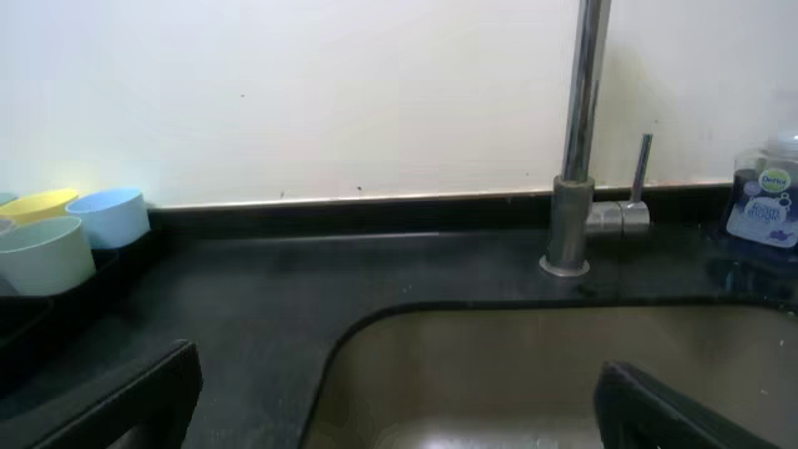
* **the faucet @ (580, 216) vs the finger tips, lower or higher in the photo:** higher
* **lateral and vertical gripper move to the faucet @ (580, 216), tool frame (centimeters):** right 17.2; down 10.1
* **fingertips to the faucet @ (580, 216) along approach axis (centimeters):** 28.8
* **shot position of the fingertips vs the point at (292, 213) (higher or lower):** lower
